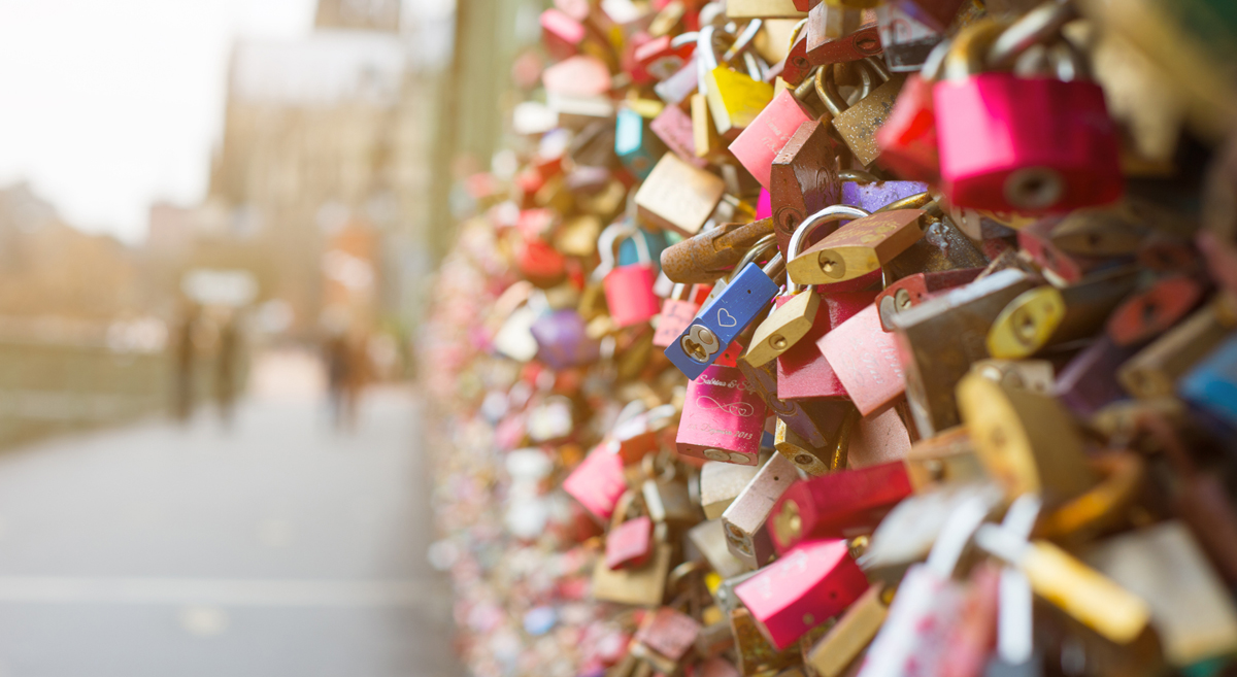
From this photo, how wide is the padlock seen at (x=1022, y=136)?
4.8 centimetres
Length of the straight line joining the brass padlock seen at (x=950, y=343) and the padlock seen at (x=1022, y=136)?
6.1 centimetres
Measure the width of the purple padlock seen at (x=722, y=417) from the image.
3.6 centimetres
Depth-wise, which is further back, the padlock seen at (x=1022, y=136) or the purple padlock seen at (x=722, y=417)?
the purple padlock
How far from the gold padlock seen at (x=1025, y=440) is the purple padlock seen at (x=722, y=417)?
16.6 centimetres
